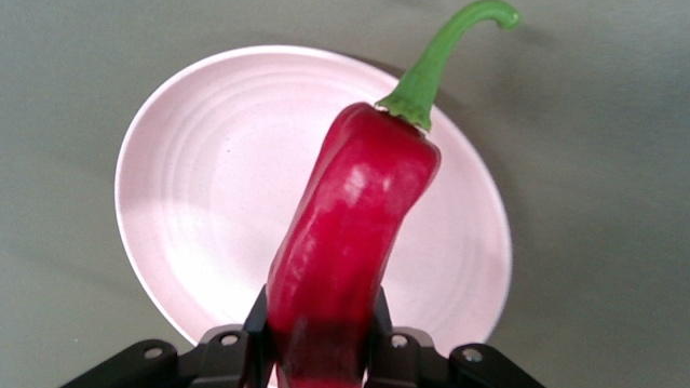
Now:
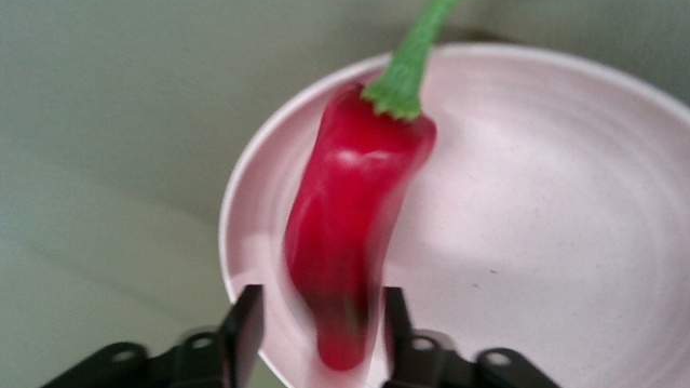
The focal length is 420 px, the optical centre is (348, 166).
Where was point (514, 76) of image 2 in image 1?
[307, 70]
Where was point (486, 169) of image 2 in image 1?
[312, 142]
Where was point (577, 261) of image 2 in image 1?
hidden
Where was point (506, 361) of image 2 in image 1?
on the gripper
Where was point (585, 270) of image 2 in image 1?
hidden
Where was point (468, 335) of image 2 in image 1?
hidden
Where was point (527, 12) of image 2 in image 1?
[322, 25]
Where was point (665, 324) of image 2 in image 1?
[450, 254]
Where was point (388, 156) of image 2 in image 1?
moved
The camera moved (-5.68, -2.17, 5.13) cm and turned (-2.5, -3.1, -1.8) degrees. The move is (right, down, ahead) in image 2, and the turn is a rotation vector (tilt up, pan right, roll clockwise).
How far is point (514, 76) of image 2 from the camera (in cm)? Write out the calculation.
Match in image 1: (307, 70)
Lens distortion: small
With the camera's turn undone = (307, 70) rotated by (2.5, 3.1, 1.8) degrees = (333, 50)
Parallax in x = 333 - 514 = -181 px
Pixels from centre = 333 - 348 = -15 px
Depth = (focal length · move right - pixels from centre · move ahead) / parallax = (420 · (-5.68) - (-15) · 5.13) / (-181) = (-2385.6 - (-76.95)) / (-181) = -2308.65 / (-181) = 12.8 cm
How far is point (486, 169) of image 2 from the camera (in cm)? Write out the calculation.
Match in image 1: (312, 142)
Lens distortion: small
With the camera's turn undone = (312, 142) rotated by (2.5, 3.1, 1.8) degrees = (336, 123)
Parallax in x = 336 - 486 = -150 px
Pixels from centre = 336 - 348 = -12 px
Depth = (focal length · move right - pixels from centre · move ahead) / parallax = (420 · (-5.68) - (-12) · 5.13) / (-150) = (-2385.6 - (-61.56)) / (-150) = -2324.04 / (-150) = 15.5 cm
